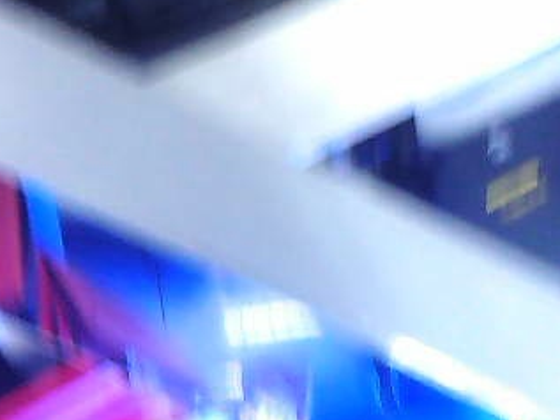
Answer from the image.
Query: When you look at this picture and think about how far things are from the camera, which would you say is nearer, point x=278, y=4 or point x=481, y=195?
Result: point x=278, y=4
Query: When you look at this picture and think about how far things are from the camera, which would you say is nearer, point x=444, y=59 or point x=428, y=140?
Result: point x=444, y=59
Query: When you look at this picture and think about how far things are from the camera, which would you say is nearer, point x=416, y=67 or point x=136, y=30?
Result: point x=136, y=30
Query: Estimate the distance from the camera to point x=325, y=64.
Result: 49.5 cm
Query: Point x=136, y=30 is how far from point x=278, y=4?
Result: 9.0 cm
